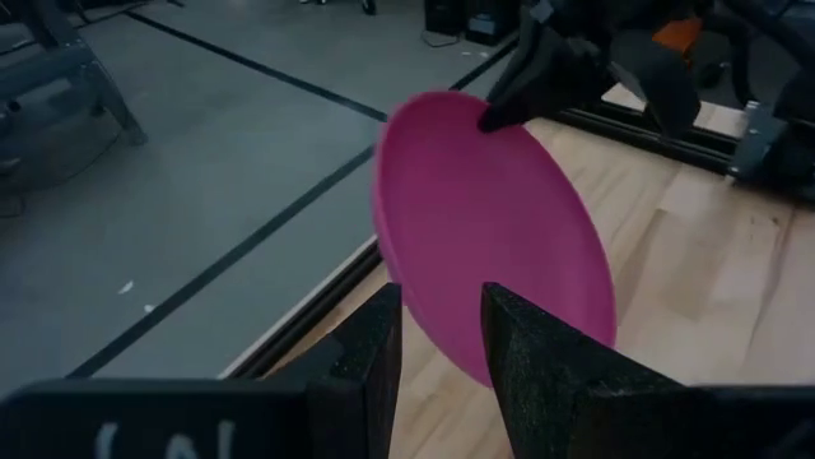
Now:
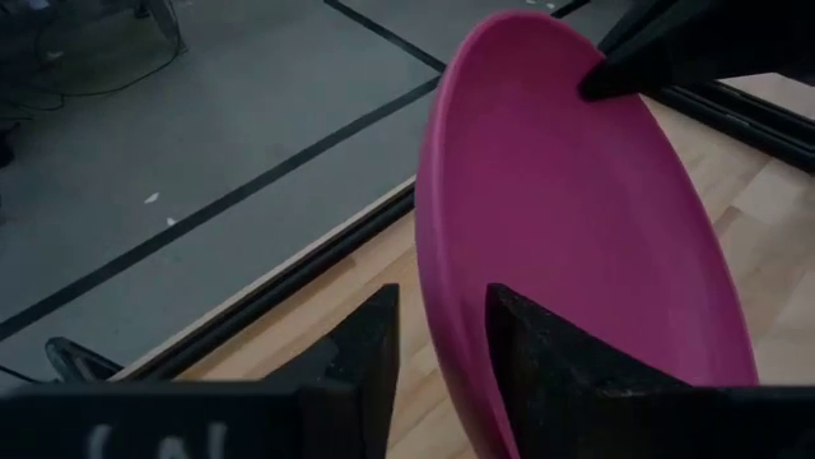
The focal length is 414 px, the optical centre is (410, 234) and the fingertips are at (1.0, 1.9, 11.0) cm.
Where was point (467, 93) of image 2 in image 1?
[402, 153]
